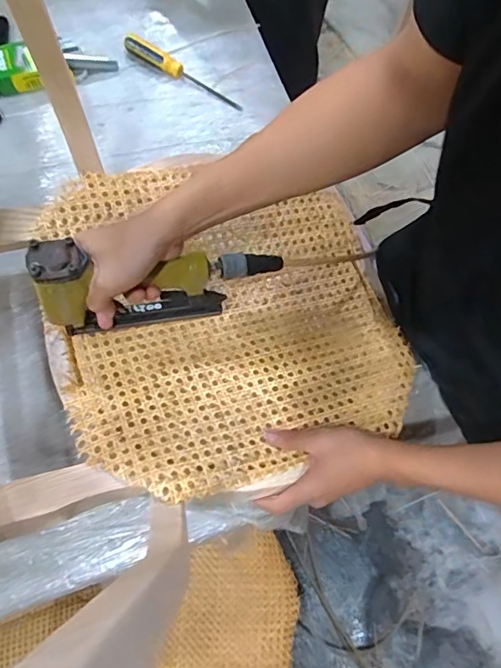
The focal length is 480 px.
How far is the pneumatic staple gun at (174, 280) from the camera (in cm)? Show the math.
Endpoints: (28, 247), (283, 267)
True size: about 27.3 cm
Size in pixels = sqrt((283 - 28)^2 + (267 - 247)^2) = 256 px
Depth = focal length * true size / size in pixels = 480 * 27.3 / 256 = 51.2 cm
